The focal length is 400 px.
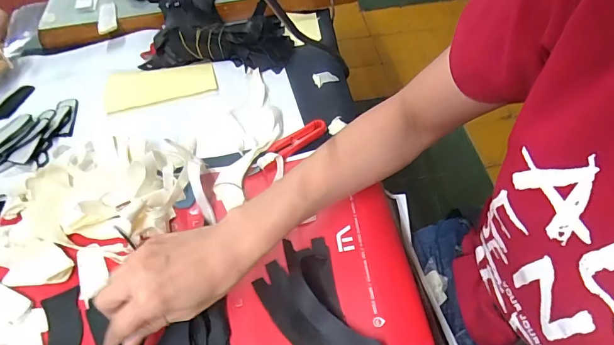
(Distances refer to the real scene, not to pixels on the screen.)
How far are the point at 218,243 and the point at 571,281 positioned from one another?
24.5 centimetres

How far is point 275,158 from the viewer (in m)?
0.46

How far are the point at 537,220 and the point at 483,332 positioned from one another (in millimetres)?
204

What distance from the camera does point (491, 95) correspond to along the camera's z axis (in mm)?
308

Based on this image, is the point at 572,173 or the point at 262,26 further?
the point at 262,26

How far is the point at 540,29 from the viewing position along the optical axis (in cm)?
24.8

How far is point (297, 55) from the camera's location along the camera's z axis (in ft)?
1.92

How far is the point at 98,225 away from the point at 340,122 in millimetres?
305

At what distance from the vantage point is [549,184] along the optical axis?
0.24 metres

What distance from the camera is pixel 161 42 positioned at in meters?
0.62

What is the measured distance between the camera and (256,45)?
571 mm

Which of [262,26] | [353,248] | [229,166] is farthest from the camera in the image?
[262,26]

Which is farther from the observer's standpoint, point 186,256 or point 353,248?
point 353,248

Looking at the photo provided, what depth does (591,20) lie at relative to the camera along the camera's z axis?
8.30 inches

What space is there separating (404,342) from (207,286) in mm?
177

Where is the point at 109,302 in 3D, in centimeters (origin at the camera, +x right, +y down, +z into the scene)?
(-15.1, 10.0, 30.8)

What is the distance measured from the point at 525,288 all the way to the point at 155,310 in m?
0.27

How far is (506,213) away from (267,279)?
0.22 metres

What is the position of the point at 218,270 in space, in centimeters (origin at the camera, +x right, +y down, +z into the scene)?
(-7.0, 7.8, 31.8)

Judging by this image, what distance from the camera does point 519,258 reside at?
11.03 inches

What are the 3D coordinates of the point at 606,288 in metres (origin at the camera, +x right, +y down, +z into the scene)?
(0.166, 0.064, 0.222)

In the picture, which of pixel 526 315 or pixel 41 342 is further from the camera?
pixel 41 342

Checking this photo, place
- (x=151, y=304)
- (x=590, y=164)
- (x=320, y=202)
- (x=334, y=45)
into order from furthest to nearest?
(x=334, y=45)
(x=320, y=202)
(x=151, y=304)
(x=590, y=164)
